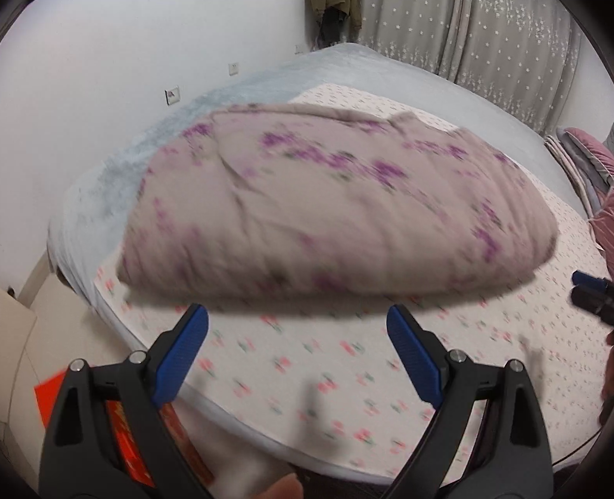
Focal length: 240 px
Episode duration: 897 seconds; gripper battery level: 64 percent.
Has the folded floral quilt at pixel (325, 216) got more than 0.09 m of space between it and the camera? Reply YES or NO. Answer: YES
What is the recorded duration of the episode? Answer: 897 seconds
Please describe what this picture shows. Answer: A gripper with two blue-padded fingers is held in front of a bed on which a bundled floral cloth lies on a printed sheet, with a curtain and a pale wall behind.
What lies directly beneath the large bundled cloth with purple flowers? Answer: A white printed sheet
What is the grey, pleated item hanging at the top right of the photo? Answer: It is a grey patterned curtain.
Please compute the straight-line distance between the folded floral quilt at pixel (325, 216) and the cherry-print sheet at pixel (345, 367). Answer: approx. 0.136 m
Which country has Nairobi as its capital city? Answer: Nairobi is the capital city of Kenya.
